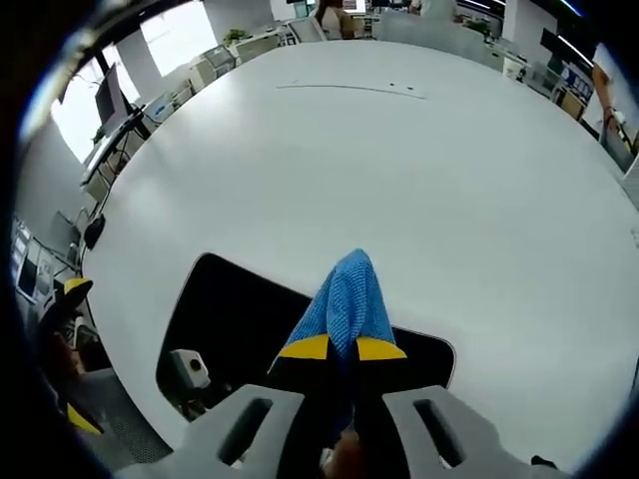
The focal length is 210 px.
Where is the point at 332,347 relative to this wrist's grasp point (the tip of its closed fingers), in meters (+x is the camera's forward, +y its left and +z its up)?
(-0.035, 0.010, 0.005)

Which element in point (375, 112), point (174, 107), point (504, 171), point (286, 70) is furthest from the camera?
point (174, 107)

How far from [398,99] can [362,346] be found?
34.3 cm

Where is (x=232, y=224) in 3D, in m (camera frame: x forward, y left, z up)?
(0.187, 0.095, 0.018)

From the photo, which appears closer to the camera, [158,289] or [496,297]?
[496,297]

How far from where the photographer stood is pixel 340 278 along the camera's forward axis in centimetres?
11.0

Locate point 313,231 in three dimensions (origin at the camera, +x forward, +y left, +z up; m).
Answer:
(0.171, 0.015, 0.010)

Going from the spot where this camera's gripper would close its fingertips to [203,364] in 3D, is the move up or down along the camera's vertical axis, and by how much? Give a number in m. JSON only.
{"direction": "down", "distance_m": 0.043}

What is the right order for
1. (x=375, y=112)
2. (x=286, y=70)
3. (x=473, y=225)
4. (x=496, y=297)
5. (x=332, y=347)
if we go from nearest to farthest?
(x=332, y=347)
(x=496, y=297)
(x=473, y=225)
(x=375, y=112)
(x=286, y=70)

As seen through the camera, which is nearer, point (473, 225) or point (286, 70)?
point (473, 225)

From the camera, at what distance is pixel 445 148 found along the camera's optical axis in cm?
20.2

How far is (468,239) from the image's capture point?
150 mm

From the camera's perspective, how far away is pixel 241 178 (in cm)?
21.6

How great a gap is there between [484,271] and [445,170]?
0.366 ft

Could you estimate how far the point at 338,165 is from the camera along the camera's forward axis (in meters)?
0.20

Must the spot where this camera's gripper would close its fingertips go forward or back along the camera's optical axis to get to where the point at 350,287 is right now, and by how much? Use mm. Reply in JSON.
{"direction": "back", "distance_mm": 20}

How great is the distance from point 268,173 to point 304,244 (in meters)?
0.10

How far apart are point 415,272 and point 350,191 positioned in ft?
0.30

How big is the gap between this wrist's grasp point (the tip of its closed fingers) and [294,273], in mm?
58

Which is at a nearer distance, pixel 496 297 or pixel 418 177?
pixel 496 297

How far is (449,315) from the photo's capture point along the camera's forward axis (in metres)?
0.13

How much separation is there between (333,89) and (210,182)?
0.27 metres

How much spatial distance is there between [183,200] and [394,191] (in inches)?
9.91

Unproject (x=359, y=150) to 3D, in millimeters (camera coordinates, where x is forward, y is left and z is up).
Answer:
(211, -31, 101)

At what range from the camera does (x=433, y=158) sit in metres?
0.20

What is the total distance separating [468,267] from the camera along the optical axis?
5.50 inches

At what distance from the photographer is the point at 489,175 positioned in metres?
0.18
